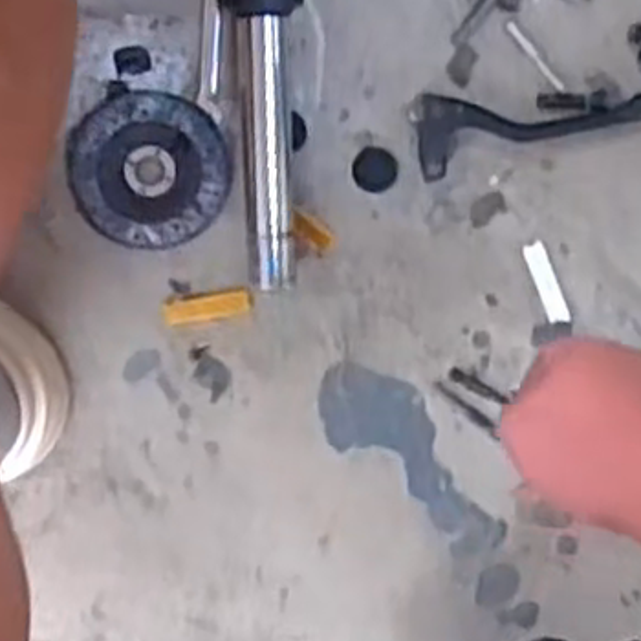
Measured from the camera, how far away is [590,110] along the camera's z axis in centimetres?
66.7

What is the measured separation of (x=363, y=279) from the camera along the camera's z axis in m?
0.692

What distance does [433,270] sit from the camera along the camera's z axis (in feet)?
2.258

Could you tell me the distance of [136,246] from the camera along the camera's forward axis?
0.690 metres

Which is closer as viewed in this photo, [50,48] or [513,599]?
[50,48]

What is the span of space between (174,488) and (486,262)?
21.8 cm

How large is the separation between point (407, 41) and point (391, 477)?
0.803 ft

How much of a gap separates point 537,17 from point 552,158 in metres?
0.078

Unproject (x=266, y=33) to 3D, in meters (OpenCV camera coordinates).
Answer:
(-0.029, -0.152, 0.643)

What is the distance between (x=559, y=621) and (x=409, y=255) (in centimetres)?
22.3

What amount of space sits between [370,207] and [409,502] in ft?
0.554

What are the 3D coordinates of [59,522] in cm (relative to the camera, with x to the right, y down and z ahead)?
(-14.9, 11.5, 72.0)

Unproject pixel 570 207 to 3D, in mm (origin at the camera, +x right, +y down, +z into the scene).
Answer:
(138, -62, 683)

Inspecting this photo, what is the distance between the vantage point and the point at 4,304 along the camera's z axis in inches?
27.05

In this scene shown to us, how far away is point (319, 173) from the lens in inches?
26.87

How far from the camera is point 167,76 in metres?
0.678

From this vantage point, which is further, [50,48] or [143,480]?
[143,480]

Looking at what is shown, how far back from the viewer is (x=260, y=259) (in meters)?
0.664

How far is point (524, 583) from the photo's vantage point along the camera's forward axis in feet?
2.352

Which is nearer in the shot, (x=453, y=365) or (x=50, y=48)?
(x=50, y=48)

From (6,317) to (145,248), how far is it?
85 mm
